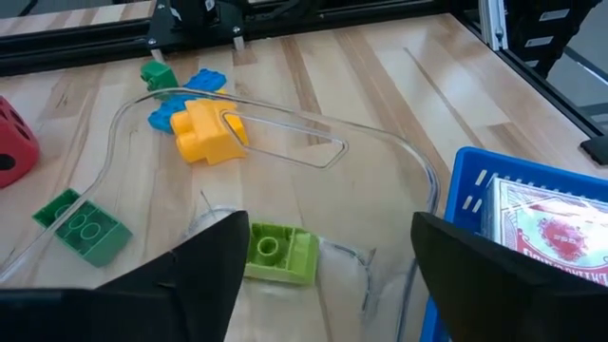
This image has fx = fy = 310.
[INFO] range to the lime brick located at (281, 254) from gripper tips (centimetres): 9.8
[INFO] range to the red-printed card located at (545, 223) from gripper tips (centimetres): 13.2
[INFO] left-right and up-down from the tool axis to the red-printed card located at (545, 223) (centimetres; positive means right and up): (11.9, -2.6)
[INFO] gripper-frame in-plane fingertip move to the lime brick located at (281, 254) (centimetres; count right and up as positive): (-2.6, -6.1)
